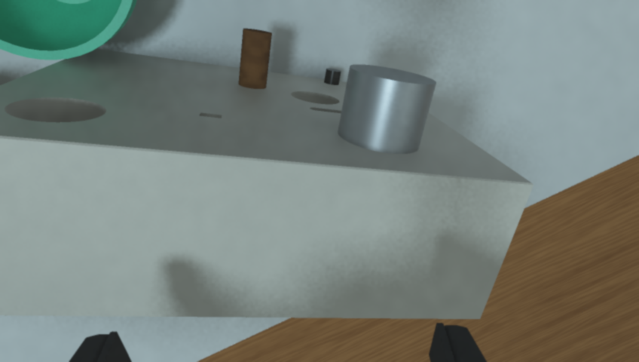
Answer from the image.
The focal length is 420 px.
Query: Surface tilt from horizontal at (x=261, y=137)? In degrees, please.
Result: 90
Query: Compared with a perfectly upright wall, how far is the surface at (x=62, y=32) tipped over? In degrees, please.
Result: 29
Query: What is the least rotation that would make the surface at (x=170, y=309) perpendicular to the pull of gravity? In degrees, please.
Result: 0
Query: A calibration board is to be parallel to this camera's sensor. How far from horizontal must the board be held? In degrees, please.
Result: 27
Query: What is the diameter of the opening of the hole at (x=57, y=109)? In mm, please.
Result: 27
